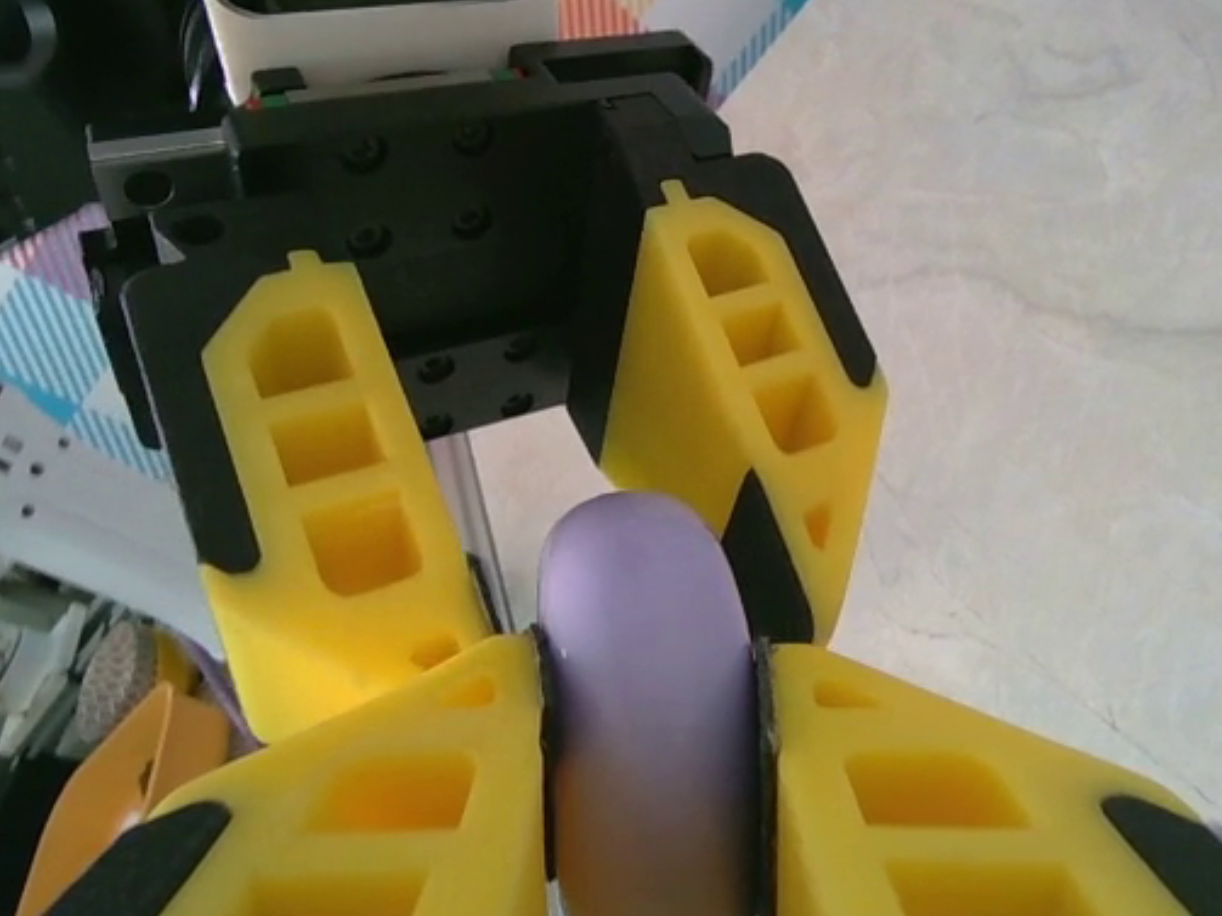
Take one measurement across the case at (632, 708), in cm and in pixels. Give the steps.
Physical size ≈ 1.7 cm
Opposite edges: (552, 713), (754, 702)
Size in the image = √((754 − 552)² + (713 − 702)²) = 202 px
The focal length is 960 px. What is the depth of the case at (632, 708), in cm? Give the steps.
Depth = focal length × physical size / size in the image = 960 × 1.7 / 202 = 8.1 cm
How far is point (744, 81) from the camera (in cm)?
73.4
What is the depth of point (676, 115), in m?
0.144
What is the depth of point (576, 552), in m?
0.085
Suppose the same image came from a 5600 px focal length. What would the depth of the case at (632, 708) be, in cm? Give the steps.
Depth = focal length × physical size / size in the image = 5600 × 1.7 / 202 = 47.1 cm
